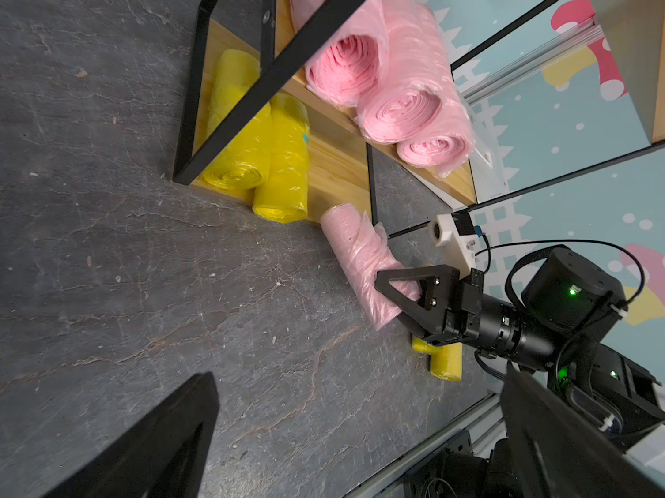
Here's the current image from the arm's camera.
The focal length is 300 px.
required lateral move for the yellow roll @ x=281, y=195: left
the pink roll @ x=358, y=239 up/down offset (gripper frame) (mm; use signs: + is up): -71
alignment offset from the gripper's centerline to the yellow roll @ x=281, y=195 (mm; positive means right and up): -73, -22
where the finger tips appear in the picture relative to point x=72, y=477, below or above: above
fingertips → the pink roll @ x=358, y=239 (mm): 232
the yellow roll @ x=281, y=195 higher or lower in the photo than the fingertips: higher
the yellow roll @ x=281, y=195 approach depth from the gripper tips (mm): 218
